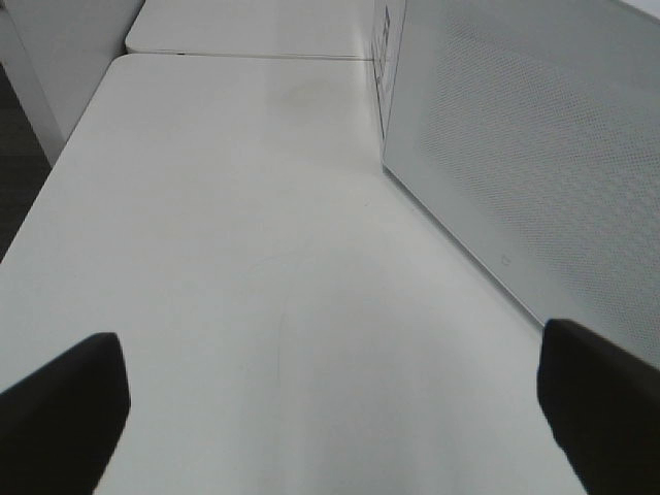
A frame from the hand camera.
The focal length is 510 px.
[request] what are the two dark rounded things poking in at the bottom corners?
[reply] probably the gripper's fingers
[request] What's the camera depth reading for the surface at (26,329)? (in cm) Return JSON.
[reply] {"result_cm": 40.0}
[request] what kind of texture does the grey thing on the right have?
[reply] fine dotted, mesh-like pattern
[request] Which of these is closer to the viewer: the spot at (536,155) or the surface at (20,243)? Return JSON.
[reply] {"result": "spot at (536,155)"}
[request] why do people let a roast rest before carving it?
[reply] resting helps the meat hold onto its juices when it's cut.
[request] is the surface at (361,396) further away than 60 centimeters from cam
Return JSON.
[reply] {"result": false}
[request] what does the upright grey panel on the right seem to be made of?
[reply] metal
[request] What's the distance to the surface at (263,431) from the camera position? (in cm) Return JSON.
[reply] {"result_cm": 35.3}
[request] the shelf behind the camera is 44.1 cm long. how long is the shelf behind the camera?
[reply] 44.1 cm
